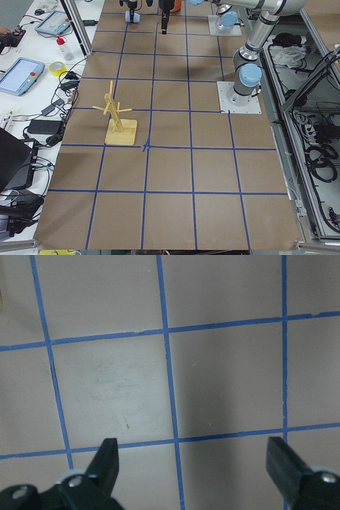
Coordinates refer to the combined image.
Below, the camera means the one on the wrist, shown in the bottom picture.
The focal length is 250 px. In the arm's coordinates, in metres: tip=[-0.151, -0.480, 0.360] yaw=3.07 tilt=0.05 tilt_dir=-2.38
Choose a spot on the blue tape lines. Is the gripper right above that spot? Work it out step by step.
Blue tape lines: pixel (171, 387)
Where the gripper would land: (178, 370)
Gap right in the image ≈ -0.015 m
Gap up in the image ≈ -0.036 m
Image right, in the arm's axes = (cos(yaw), sin(yaw)) = (cos(3.07), sin(3.07)) = (-0.997, 0.072)
Image up, in the arm's axes = (-sin(yaw), cos(yaw)) = (-0.072, -0.997)
Move = gap right · image right + gap up · image up = -0.015 · (-0.997, 0.072) + (-0.036) · (-0.072, -0.997) = (0.018, 0.035) m
New position = tip + move = (-0.151, -0.480) + (0.018, 0.035) = (-0.133, -0.445) m
Length of the move = √(0.018² + 0.035²) = 0.039 m
Lined up (within 0.02 m)? 0.039 ≥ 0.02, so no
